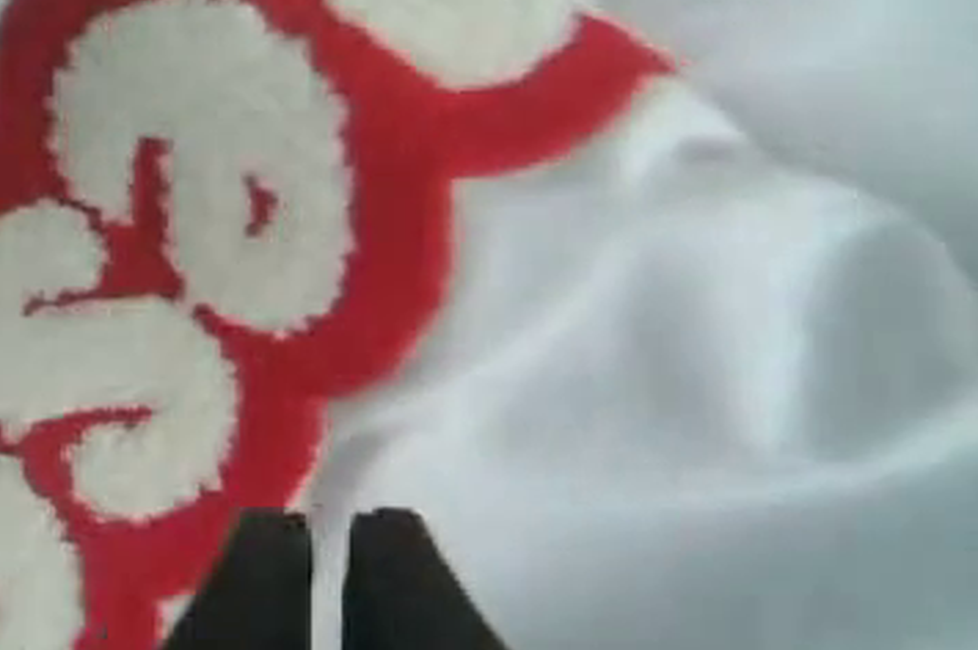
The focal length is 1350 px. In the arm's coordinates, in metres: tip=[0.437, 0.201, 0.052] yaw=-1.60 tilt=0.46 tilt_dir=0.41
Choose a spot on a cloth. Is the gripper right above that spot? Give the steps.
Cloth: at (880, 318)
Where the gripper would land: (416, 490)
Error right in the image ~ 0.061 m
Error up in the image ~ 0.025 m
Image right, in the arm's axes = (cos(yaw), sin(yaw)) = (cos(-1.60), sin(-1.60)) = (-0.029, -1.000)
Image up, in the arm's axes = (-sin(yaw), cos(yaw)) = (1.000, -0.029)
Move = error right * image right + error up * image up = 0.061 * (-0.029, -1.000) + 0.025 * (1.000, -0.029) = (0.023, -0.062) m
New position = tip + move = (0.437, 0.201) + (0.023, -0.062) = (0.460, 0.139) m
Length of the move = sqrt(0.023**2 + (-0.062)**2) = 0.066 m
Lined up (within 0.02 m)? 0.066 >= 0.02, so no
